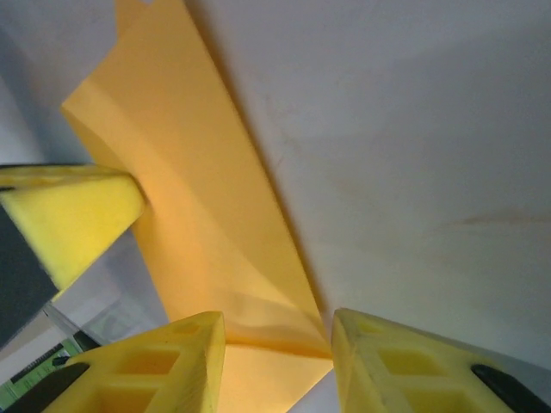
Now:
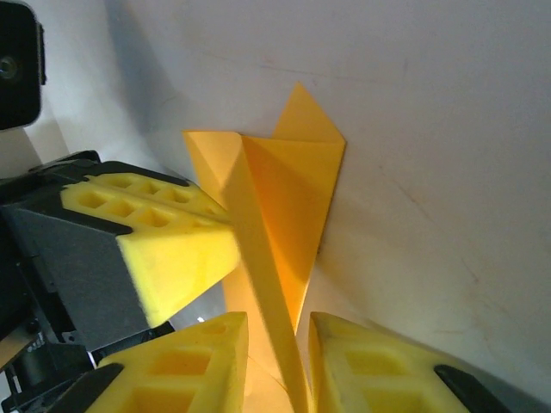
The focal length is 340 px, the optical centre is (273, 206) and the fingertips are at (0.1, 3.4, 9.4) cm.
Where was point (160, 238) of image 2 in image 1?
[46, 191]
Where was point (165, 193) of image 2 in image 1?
[57, 170]
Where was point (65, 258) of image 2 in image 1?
out of view
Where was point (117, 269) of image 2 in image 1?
[7, 232]
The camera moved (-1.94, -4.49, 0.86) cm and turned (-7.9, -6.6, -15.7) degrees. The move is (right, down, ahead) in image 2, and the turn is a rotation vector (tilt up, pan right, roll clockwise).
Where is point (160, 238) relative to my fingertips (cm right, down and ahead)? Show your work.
Same point in image 1: (46, 191)
Lens distortion: small
Without the rotation = (46, 191) rotated by (7.9, 6.6, 15.7) degrees = (111, 93)
Disparity in y = 93 − 238 = -145 px
Pixels from centre = 93 − 206 = -113 px
Depth = (focal length × move down − pixels from centre × move ahead) ÷ disparity = (340 × (-4.49) − (-113) × 0.86) ÷ (-145) = (-1526.6 − (-97.18)) ÷ (-145) = -1429.42 ÷ (-145) = 9.9 cm
Right of the camera = (x − centre x) × depth ÷ focal length = (160 − 273) × 9.9 ÷ 340 = -3.3 cm
Down from the camera = (y − centre y) × depth ÷ focal length = (238 − 206) × 9.9 ÷ 340 = 0.9 cm
Offset = (right, down, depth) − fingertips = (-3.3, 0.9, 9.9) − (0.1, 3.4, 9.4) = (-3.4, -2.5, 0.5) cm
Would closing now pinch that exact spot? no
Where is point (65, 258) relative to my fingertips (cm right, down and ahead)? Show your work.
Same point in image 1: out of view, so can't triangulate
Estimated depth ≈ 10.7 cm
Right of the camera = (x − centre x) × depth ÷ focal length = (65 − 273) × 10.7 ÷ 340 = -6.5 cm
Down from the camera = (y − centre y) × depth ÷ focal length = (258 − 206) × 10.7 ÷ 340 = 1.6 cm
Offset = (right, down, depth) − fingertips = (-6.5, 1.6, 10.7) − (0.1, 3.4, 9.4) = (-6.6, -1.8, 1.3) cm
Would closing now pinch that exact spot? no
